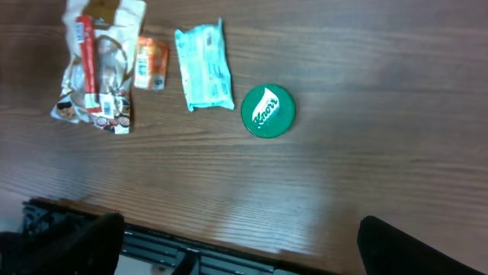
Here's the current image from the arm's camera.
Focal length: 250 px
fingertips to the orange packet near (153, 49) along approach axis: 12.1 inches
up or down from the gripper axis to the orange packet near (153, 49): up
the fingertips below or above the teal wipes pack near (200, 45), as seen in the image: below
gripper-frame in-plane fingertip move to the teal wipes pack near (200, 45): 2.5 inches to the left / 1.7 inches up
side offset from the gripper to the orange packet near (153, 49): 5.2 inches to the left
